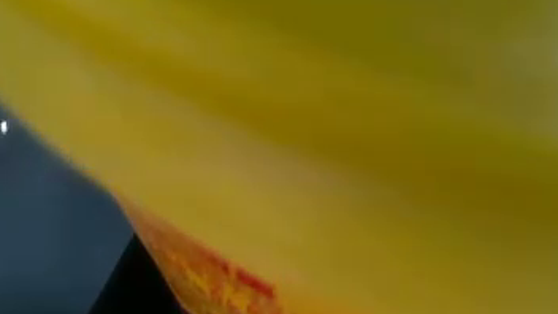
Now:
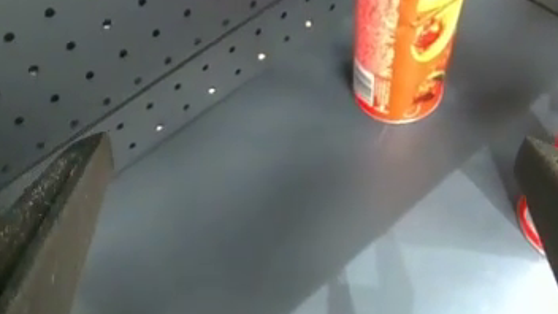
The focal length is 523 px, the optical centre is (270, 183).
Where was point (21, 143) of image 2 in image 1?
out of view
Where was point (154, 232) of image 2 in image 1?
out of view
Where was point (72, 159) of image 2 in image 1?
on the gripper
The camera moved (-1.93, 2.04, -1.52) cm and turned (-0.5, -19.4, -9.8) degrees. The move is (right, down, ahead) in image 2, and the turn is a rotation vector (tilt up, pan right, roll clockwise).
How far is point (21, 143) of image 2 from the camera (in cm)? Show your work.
In image 1: out of view, so can't triangulate
Depth by eye: about 28.6 cm
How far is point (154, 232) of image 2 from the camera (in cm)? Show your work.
In image 1: out of view, so can't triangulate
Depth by eye: about 34.2 cm
